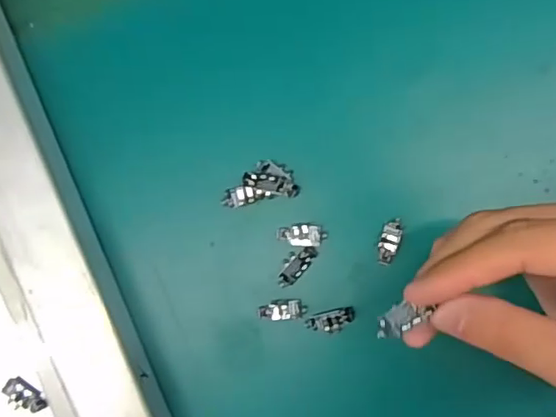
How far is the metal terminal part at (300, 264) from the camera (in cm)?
31.7
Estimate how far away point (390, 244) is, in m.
0.31
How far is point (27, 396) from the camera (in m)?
0.32
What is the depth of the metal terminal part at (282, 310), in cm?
32.3
